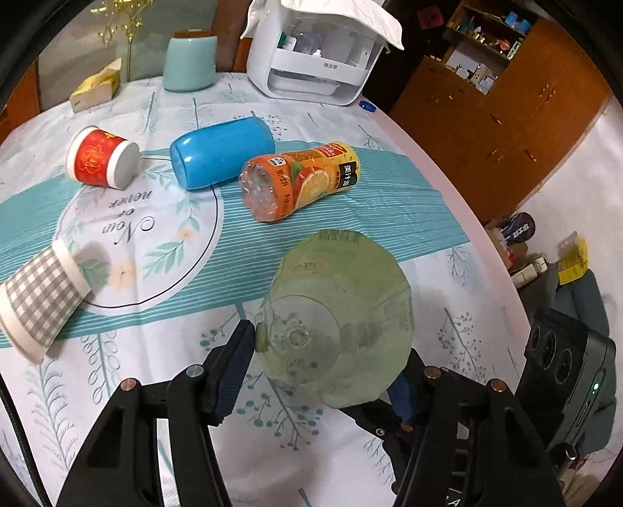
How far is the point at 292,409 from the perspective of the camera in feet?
0.515

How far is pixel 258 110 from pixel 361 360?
1.415ft

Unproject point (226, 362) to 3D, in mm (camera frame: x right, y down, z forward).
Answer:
(-32, 37, 82)

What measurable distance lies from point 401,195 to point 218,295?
1.015 ft

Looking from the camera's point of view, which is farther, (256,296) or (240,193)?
(240,193)

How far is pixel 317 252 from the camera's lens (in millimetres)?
87

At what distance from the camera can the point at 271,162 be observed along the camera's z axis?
19.3cm

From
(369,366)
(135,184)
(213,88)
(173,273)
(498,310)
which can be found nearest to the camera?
(369,366)

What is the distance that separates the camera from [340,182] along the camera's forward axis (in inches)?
9.80

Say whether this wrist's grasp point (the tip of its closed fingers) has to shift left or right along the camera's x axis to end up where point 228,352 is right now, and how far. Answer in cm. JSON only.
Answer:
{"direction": "left", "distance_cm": 3.3}

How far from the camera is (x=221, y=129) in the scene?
0.205 meters

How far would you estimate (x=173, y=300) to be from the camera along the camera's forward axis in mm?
169

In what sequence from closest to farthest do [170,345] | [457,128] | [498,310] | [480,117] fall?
[170,345] → [498,310] → [480,117] → [457,128]

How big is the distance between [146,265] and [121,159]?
0.116m

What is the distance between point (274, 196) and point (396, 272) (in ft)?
0.463

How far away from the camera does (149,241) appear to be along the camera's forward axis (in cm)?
18.3

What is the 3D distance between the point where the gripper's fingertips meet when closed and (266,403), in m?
0.078

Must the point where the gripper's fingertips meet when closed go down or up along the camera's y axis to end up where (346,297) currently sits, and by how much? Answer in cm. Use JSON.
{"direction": "up", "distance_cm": 2.3}

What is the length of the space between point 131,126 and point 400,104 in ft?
7.318

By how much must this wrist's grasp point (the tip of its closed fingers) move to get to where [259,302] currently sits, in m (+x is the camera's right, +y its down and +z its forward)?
(-0.041, -0.004, 0.065)

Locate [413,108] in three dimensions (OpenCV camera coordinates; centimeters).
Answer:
(90.8, -136.7, 163.0)

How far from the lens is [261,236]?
227 millimetres

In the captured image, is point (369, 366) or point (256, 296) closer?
point (369, 366)

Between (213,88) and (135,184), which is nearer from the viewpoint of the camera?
(135,184)

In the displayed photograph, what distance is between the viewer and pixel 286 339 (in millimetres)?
89

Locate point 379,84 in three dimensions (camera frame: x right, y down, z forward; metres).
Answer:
(0.707, -1.811, 1.837)

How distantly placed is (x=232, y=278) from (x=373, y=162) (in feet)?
1.033
